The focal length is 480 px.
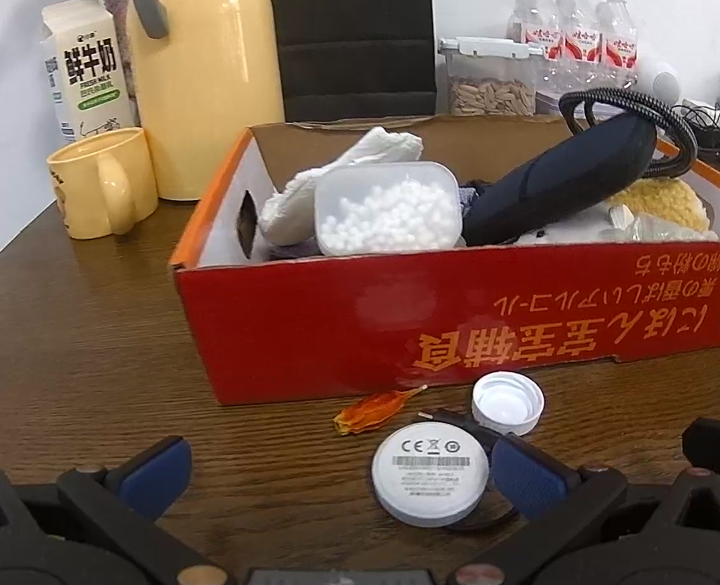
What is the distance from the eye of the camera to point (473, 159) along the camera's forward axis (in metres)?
0.377

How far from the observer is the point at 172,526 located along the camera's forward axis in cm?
14.8

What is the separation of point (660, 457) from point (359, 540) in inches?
5.03

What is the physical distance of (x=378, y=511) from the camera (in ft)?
0.506

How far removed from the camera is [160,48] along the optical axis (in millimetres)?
335

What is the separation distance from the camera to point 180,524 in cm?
14.9

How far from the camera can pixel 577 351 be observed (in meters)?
0.198

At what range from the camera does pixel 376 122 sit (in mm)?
354

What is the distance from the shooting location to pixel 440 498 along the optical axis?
0.472ft

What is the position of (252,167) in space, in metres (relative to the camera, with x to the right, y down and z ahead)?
(-0.074, -0.088, 0.317)

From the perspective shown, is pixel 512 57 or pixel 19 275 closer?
pixel 19 275

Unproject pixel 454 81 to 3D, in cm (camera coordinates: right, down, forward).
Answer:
(10.8, -24.0, 49.5)

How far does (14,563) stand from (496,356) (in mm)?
183

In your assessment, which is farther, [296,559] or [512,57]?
[512,57]

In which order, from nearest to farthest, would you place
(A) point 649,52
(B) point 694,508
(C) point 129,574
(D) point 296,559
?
(C) point 129,574, (B) point 694,508, (D) point 296,559, (A) point 649,52

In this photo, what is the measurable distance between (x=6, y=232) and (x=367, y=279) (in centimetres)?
81.4

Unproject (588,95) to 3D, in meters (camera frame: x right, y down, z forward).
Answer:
(0.124, -0.108, 0.219)

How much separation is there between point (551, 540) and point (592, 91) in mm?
232

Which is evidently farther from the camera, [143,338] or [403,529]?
[143,338]

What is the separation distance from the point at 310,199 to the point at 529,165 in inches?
5.15

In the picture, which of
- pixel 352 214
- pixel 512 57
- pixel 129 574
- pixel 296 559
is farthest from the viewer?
pixel 512 57

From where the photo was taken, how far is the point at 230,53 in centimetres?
35.8

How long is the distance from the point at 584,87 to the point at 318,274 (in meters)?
0.584
